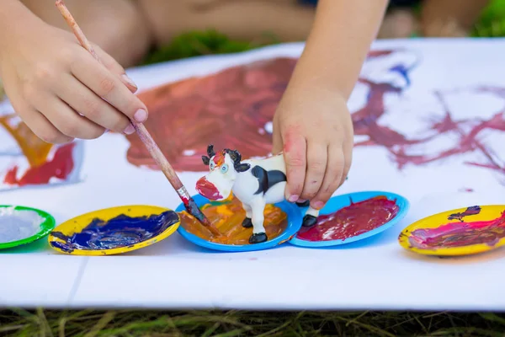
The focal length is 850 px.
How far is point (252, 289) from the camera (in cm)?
61.5
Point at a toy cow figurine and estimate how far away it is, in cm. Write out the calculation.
Position in the image: (248, 186)
Opposite edges: (202, 159), (314, 224)
Size in pixels = √((314 - 202)² + (224 - 159)²) = 129 px
Physical size ≈ 10.0 cm
Depth = focal length · physical size / size in pixels = 850 · 10.0 / 129 = 65.9 cm
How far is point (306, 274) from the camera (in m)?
0.625
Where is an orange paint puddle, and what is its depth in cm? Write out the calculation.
Position in the image: (233, 222)
Opposite edges: (181, 223), (287, 222)
Size in pixels = √((287 - 181)² + (223 - 222)²) = 106 px
Physical size ≈ 8.8 cm
Depth = focal length · physical size / size in pixels = 850 · 8.8 / 106 = 70.6 cm
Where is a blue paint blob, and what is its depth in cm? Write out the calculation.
Position in the image: (116, 232)
Opposite edges: (52, 244), (178, 219)
Size in pixels = √((178 - 52)² + (244 - 219)²) = 128 px
Physical size ≈ 10.5 cm
Depth = focal length · physical size / size in pixels = 850 · 10.5 / 128 = 69.7 cm
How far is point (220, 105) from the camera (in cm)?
93.9
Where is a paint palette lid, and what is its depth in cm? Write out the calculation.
Position in the image: (114, 230)
Opposite edges: (49, 240), (178, 220)
Size in pixels = √((178 - 49)² + (240 - 220)²) = 131 px
Physical size ≈ 10.7 cm
Depth = focal length · physical size / size in pixels = 850 · 10.7 / 131 = 69.4 cm
